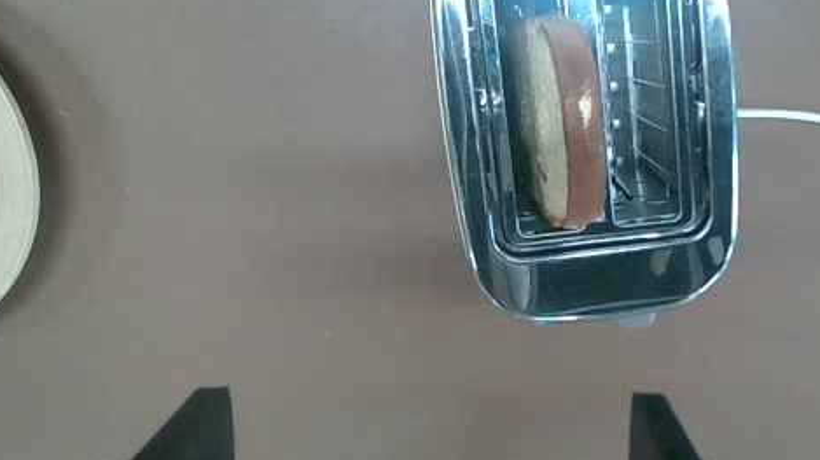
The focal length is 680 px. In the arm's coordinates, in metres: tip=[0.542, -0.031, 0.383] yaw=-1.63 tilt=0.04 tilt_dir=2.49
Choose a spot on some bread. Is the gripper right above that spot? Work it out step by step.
Bread: pixel (555, 63)
Spot straight below the gripper: (469, 213)
Error right in the picture ≈ 0.042 m
Error up in the picture ≈ 0.081 m
Picture right, in the arm's axes = (cos(yaw), sin(yaw)) = (cos(-1.63), sin(-1.63)) = (-0.059, -0.998)
Picture up, in the arm's axes = (-sin(yaw), cos(yaw)) = (0.998, -0.059)
Move = error right * picture right + error up * picture up = 0.042 * (-0.059, -0.998) + 0.081 * (0.998, -0.059) = (0.078, -0.047) m
New position = tip + move = (0.542, -0.031) + (0.078, -0.047) = (0.620, -0.078) m
Length of the move = sqrt(0.078^2 + (-0.047)^2) = 0.091 m
Lined up (within 0.02 m)? 0.091 >= 0.02, so no
